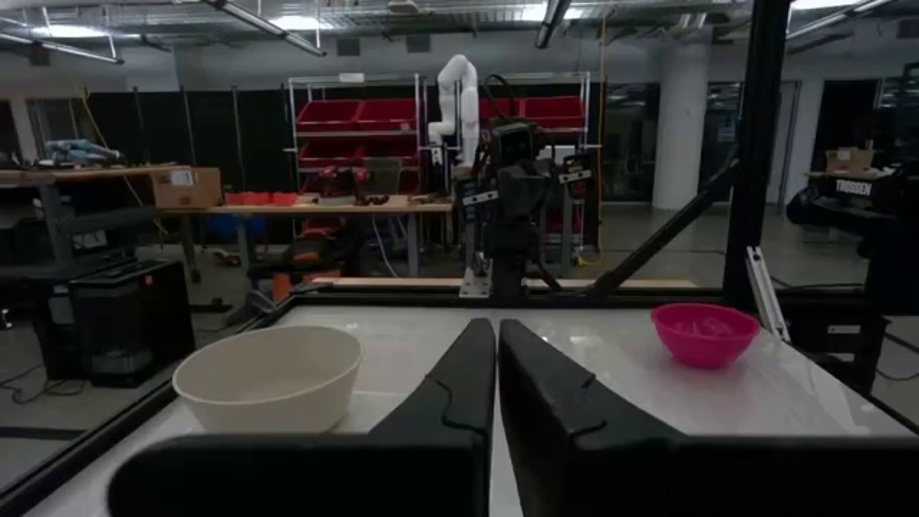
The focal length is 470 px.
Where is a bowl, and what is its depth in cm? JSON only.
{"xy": [266, 382], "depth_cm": 50.1}
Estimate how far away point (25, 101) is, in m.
4.008
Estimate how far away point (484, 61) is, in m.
4.661
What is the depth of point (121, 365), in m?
2.267
